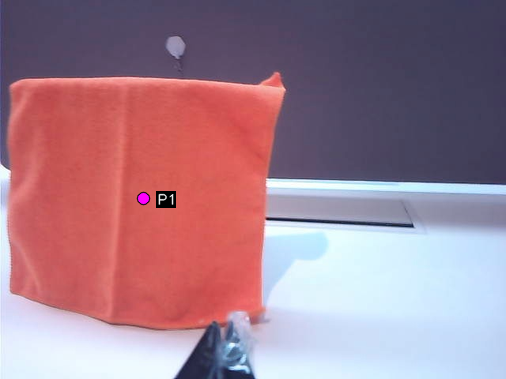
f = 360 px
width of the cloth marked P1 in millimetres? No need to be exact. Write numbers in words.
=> two hundred eighty-two millimetres
